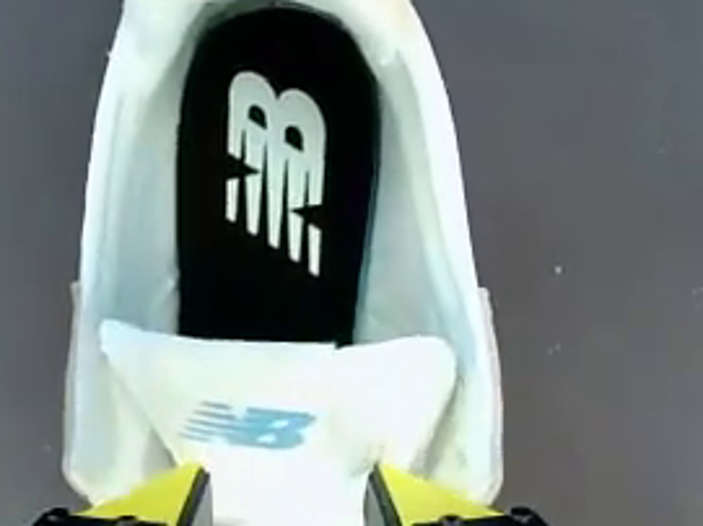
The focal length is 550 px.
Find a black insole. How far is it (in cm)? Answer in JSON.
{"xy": [276, 148], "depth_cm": 15.7}
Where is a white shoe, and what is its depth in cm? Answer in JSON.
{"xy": [299, 273], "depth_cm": 16.3}
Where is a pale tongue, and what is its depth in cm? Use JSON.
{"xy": [286, 426], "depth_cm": 12.0}
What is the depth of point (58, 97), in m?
0.202
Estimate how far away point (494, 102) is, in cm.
19.2
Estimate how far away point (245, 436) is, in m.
0.121
